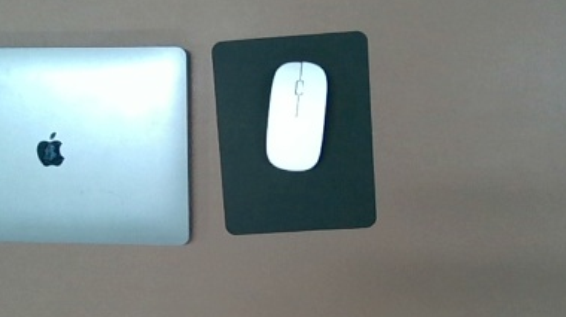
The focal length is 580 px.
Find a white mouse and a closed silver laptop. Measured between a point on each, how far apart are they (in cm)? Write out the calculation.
White mouse: at (297, 116), depth: about 59.7 cm
Closed silver laptop: at (52, 145), depth: about 62.4 cm
Gap in the image plane: about 26.5 cm
Depth gap = 62.4 - 59.7 = 2.7 cm
Straight-line distance = sqrt(gap in the image plane^2 + depth gap^2) = sqrt(26.5^2 + 2.7^2) = 26.6 cm
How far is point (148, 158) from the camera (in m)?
0.62
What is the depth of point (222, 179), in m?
0.63
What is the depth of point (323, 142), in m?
0.62
